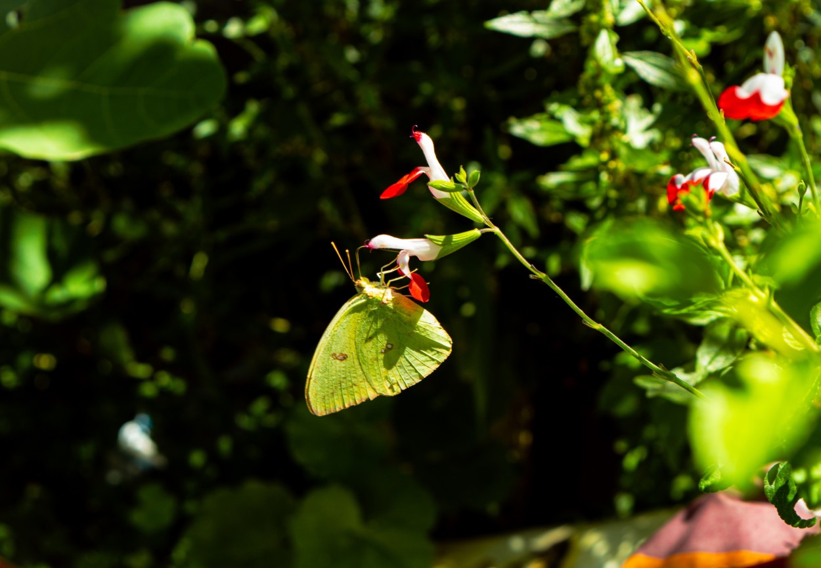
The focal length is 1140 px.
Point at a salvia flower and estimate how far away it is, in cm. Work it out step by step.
Pixel: (422, 254)
Endpoints: (370, 249), (481, 235)
Span in pixels = √((481 − 370)² + (249 − 235)²) = 112 px
Physical span ≈ 2.9 cm
Depth = focal length × physical span ÷ span in pixels = 1140 × 2.9 ÷ 112 = 29.5 cm
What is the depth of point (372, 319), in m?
0.342
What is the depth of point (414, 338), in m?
0.333
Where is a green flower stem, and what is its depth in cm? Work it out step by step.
Pixel: (580, 311)
Endpoints: (468, 192), (703, 398)
Span in pixels = √((703 − 468)² + (398 − 192)²) = 313 px
Physical span ≈ 7.2 cm
Depth = focal length × physical span ÷ span in pixels = 1140 × 7.2 ÷ 313 = 26.2 cm
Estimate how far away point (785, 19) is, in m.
0.426
